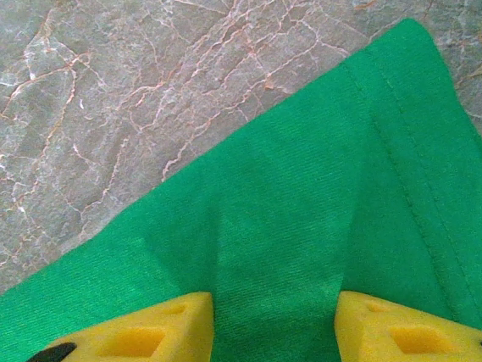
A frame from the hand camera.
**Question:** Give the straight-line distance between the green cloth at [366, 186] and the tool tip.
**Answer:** 4.2 cm

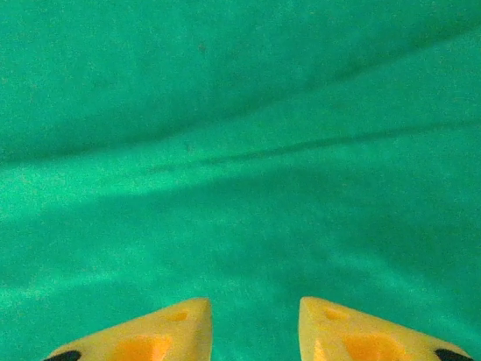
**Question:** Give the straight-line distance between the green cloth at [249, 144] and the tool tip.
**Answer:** 5.3 cm

